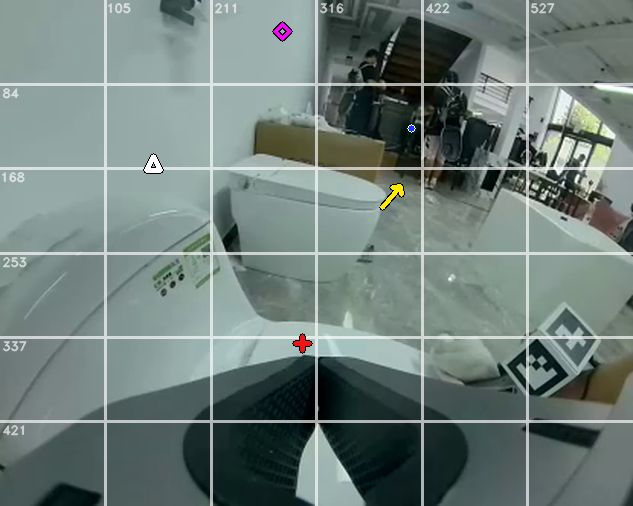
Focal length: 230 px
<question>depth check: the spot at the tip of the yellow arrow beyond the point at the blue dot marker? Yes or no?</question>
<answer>No</answer>
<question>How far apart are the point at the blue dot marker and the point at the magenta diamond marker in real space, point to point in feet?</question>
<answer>10.2 ft</answer>
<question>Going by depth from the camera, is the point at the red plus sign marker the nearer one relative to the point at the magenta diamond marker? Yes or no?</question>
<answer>Yes</answer>
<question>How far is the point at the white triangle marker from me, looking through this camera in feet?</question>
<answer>1.9 ft</answer>
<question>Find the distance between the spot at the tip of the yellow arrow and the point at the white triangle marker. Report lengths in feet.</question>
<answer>10.1 ft</answer>
